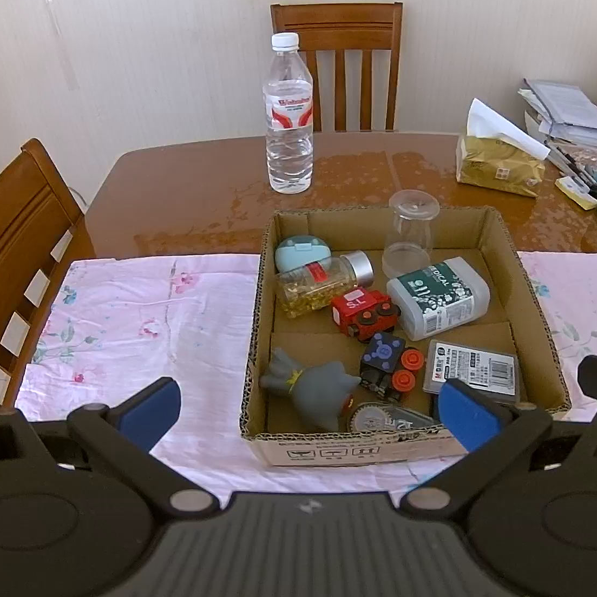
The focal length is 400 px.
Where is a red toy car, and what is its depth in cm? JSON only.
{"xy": [361, 312], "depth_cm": 36.5}
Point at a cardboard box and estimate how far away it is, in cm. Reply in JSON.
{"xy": [514, 327], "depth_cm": 36.8}
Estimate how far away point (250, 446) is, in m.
0.271
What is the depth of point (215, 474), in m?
0.312
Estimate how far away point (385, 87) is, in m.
1.163
